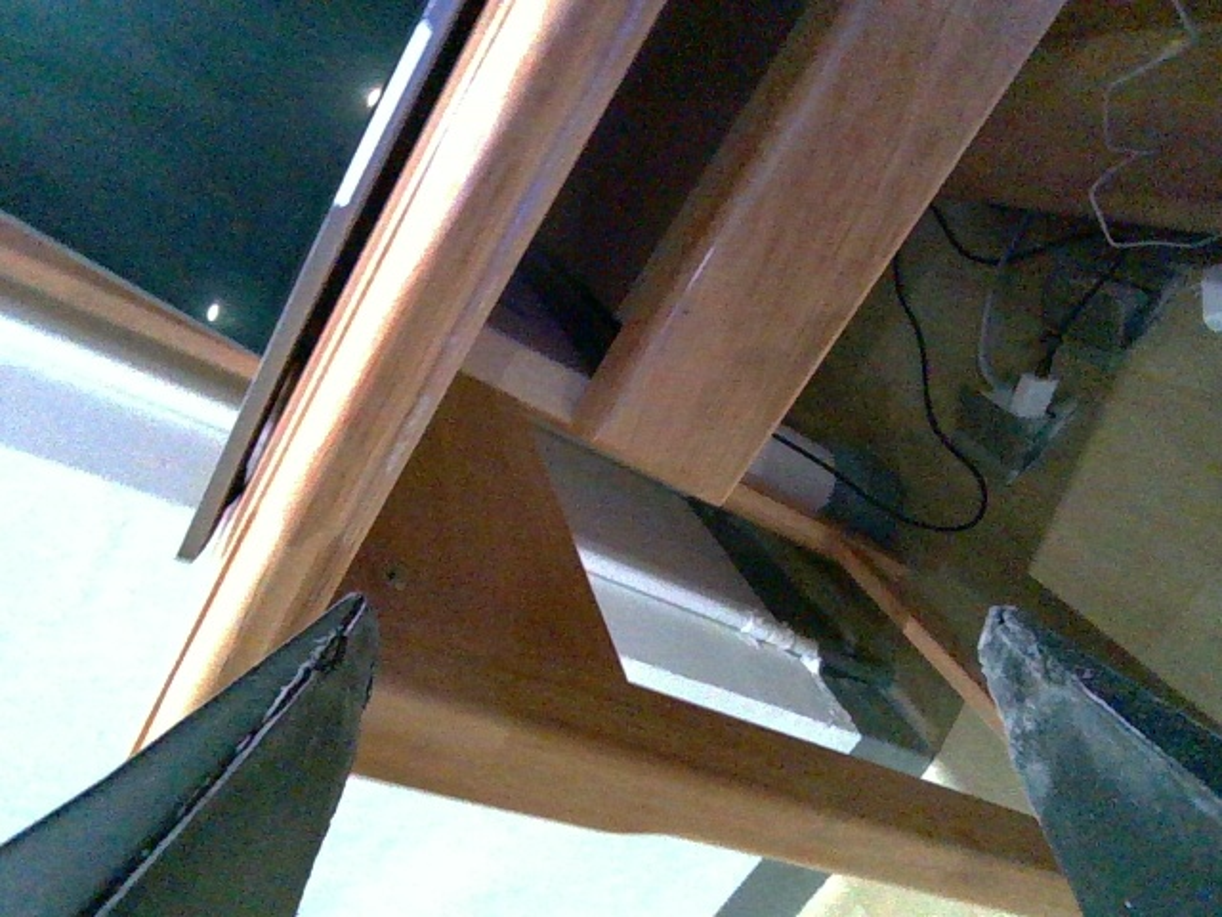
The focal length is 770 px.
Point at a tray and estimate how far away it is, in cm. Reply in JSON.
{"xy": [821, 230], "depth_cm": 17.6}
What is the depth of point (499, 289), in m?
0.168
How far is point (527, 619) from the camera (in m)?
0.304
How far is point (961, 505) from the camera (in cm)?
87.8
